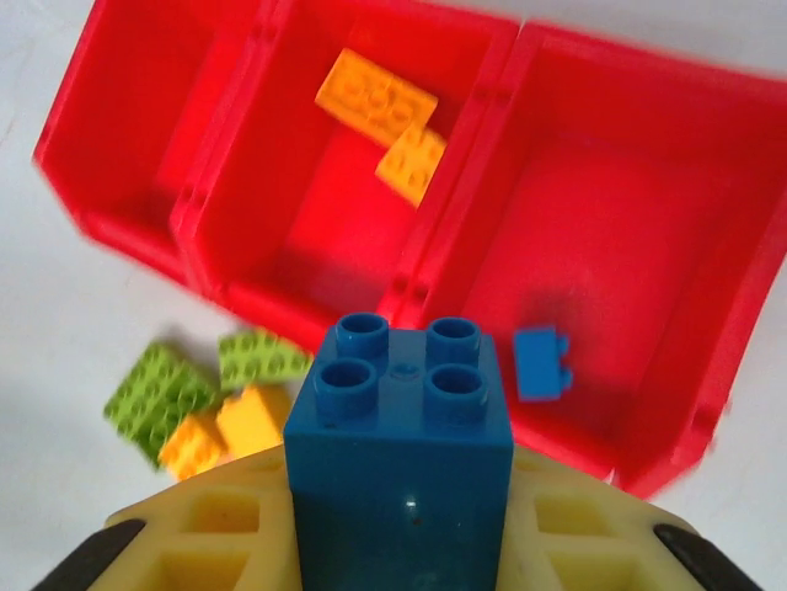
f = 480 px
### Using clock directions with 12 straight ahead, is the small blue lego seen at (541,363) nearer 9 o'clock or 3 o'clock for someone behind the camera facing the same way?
3 o'clock

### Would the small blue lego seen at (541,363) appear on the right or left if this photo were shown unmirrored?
right

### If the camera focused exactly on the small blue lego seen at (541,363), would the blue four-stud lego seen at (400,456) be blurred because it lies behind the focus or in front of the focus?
in front of the focus

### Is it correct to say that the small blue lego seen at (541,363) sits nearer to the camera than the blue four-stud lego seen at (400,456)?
no

